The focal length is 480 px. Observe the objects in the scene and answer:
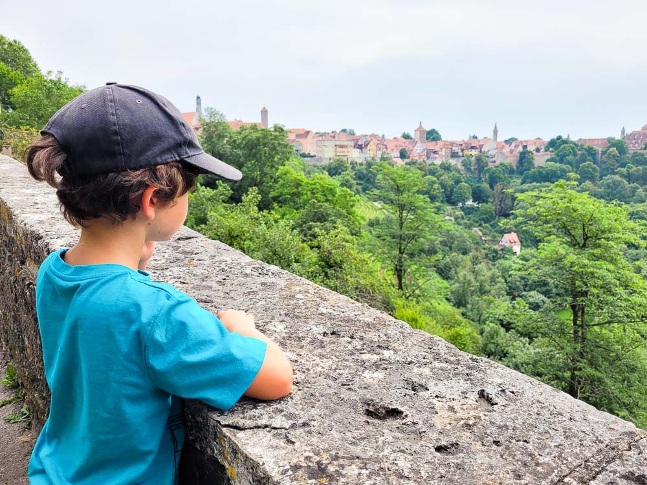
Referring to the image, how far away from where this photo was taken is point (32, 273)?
95.8 inches

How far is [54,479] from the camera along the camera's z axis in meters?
1.24

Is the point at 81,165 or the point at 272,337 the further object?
the point at 272,337

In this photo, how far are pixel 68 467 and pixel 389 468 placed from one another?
0.81 meters

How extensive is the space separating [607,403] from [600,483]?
14252 millimetres

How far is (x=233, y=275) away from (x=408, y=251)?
21808 millimetres

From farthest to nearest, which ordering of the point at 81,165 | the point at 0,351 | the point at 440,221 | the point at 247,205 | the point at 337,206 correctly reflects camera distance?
the point at 337,206, the point at 440,221, the point at 247,205, the point at 0,351, the point at 81,165

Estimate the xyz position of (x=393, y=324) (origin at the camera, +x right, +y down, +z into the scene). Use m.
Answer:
(0.27, 0.31, 1.82)

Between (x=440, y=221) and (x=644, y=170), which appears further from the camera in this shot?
(x=644, y=170)

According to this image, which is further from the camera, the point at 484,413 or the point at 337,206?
the point at 337,206

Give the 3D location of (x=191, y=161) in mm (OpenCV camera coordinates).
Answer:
(-348, -213, 1270)

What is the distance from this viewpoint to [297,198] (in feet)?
94.6

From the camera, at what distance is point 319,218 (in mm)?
25578

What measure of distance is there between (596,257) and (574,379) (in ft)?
11.5

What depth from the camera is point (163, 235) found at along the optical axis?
1337mm

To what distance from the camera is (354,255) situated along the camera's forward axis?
14.9m

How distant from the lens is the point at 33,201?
337cm

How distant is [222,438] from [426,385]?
23.7 inches

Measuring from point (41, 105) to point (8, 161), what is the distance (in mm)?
13512

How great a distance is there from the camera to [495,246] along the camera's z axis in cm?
5881

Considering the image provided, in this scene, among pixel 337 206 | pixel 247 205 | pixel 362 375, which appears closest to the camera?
pixel 362 375

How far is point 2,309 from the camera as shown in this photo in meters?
3.10

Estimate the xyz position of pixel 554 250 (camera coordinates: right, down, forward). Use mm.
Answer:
(6467, 226, 13430)
